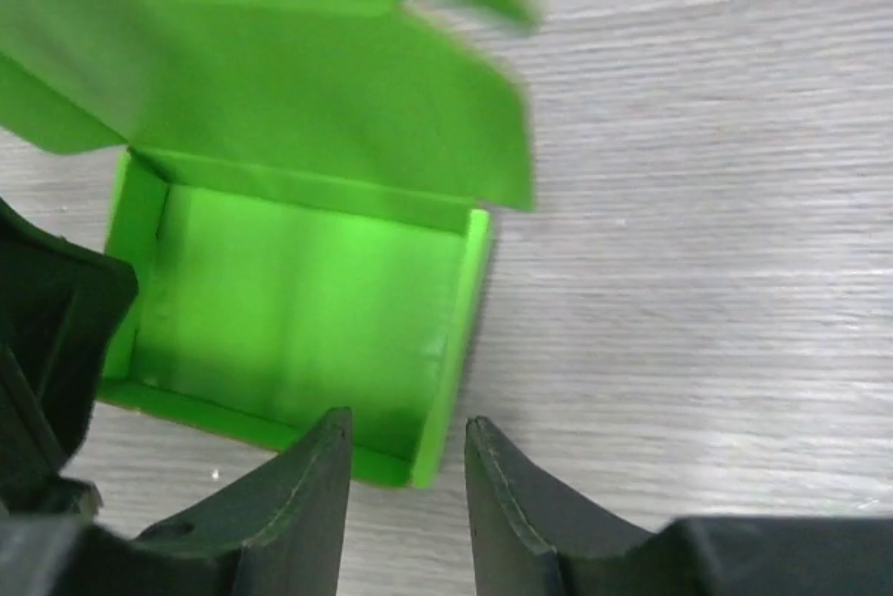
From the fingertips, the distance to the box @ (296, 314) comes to 7.1 centimeters.
